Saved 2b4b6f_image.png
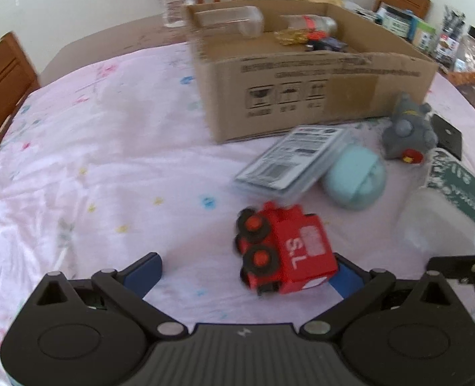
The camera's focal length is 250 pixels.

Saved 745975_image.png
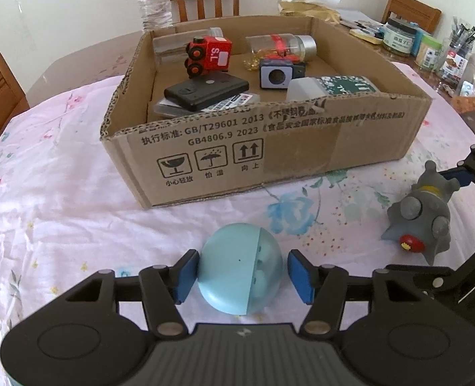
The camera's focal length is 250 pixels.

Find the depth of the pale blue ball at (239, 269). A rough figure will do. 134 millimeters
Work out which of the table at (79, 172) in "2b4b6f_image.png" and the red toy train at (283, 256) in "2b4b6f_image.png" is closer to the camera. The red toy train
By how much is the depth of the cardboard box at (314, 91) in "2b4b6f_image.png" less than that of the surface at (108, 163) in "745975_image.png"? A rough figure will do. 37 millimeters
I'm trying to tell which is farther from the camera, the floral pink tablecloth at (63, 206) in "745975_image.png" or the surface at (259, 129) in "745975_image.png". The floral pink tablecloth at (63, 206) in "745975_image.png"
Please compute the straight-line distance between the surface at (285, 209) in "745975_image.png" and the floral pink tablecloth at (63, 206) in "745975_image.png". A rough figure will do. 196 millimeters
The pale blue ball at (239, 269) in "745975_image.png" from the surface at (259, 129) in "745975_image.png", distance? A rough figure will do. 83 millimeters
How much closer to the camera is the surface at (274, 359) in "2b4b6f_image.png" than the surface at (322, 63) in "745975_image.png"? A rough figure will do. 264 millimeters
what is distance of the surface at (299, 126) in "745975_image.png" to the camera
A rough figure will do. 151 millimeters
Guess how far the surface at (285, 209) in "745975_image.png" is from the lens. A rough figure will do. 185 millimeters
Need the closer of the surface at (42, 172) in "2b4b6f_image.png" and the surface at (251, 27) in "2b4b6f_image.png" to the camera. The surface at (42, 172) in "2b4b6f_image.png"
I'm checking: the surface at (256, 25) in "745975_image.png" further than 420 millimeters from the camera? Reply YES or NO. NO
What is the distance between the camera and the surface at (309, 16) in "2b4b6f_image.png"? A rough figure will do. 283 millimeters
